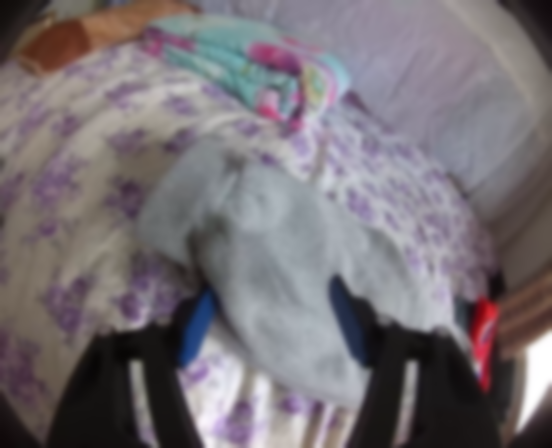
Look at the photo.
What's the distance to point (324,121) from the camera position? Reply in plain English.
In camera coordinates, point (324,121) has a depth of 44.4 cm.

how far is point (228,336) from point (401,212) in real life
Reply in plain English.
Measured in 3D, the distance from point (401,212) to point (228,336) is 47.9 cm.

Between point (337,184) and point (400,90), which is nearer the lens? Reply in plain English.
Of the two, point (400,90) and point (337,184), the one nearest the camera is point (337,184).

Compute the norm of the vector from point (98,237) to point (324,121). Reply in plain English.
The actual distance between point (98,237) and point (324,121) is close to 48.1 cm.

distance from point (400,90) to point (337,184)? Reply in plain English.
The estimated distance from point (337,184) to point (400,90) is 50.5 cm.

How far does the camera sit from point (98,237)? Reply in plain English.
Point (98,237) is at a depth of 12.2 cm.

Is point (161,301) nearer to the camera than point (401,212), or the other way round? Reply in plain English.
For point (401,212) versus point (161,301), closer to the camera is point (161,301).

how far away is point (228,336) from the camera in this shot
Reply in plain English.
Point (228,336) lies at roughly 11.1 cm from the camera.

